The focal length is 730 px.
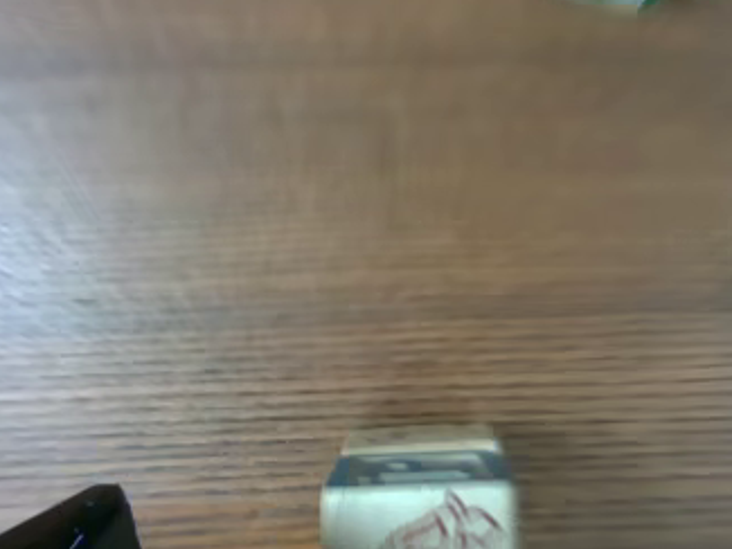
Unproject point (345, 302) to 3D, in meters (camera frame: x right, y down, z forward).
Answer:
(-0.004, 0.006, 0.171)

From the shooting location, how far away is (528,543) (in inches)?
6.46

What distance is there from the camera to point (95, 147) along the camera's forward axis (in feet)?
0.585

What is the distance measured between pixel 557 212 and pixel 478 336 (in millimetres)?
35

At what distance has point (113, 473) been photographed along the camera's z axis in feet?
0.567

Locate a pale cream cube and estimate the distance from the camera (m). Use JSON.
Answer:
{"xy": [420, 545], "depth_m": 0.108}

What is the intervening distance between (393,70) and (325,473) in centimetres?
9.4

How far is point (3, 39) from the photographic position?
0.596 ft

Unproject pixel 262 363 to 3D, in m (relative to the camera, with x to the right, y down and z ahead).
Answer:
(-0.022, 0.020, 0.172)

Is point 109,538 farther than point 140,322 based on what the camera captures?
No

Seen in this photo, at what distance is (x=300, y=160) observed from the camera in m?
0.174

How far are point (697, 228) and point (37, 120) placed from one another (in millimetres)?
155

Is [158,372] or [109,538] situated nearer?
[109,538]

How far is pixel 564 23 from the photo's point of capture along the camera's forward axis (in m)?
0.171

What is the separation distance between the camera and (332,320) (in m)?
0.171

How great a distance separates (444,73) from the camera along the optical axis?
0.173m

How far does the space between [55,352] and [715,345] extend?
0.151 meters
